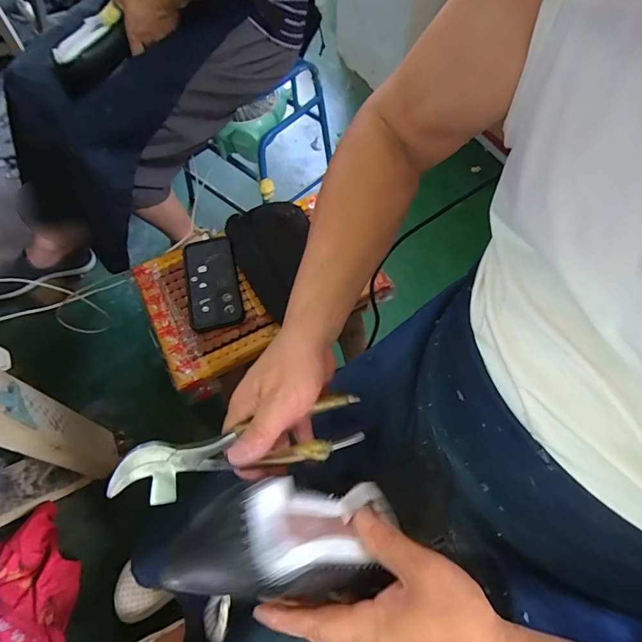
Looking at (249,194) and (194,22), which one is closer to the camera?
(194,22)

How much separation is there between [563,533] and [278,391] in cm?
22.8

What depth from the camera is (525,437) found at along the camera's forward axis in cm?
27.5

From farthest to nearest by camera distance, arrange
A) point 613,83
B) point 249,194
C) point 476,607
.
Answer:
point 249,194
point 476,607
point 613,83

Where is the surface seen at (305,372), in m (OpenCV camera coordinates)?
(-0.011, 0.039, 0.309)

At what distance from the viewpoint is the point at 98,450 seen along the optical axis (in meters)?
0.852

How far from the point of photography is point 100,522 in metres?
0.925

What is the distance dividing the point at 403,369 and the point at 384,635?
23.6 centimetres

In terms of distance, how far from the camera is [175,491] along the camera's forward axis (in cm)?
30.2

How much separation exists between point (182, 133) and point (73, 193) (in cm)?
25.3

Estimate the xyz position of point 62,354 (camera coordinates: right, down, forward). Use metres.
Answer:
(-0.729, 0.094, 1.142)

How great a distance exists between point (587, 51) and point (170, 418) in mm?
1057

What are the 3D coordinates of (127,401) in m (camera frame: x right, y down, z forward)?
(-0.500, 0.210, 1.050)

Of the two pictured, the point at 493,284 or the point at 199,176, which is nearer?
the point at 493,284

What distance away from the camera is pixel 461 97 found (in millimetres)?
277

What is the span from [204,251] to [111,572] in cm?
76.5

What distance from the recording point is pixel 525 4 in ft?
0.758

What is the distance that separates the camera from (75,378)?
105.2 cm

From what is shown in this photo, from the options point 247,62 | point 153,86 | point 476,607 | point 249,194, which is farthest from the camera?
point 249,194

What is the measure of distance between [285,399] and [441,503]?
0.223 metres

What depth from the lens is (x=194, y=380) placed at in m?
0.568

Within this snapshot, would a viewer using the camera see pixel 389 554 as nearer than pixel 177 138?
Yes

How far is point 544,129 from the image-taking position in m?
0.233
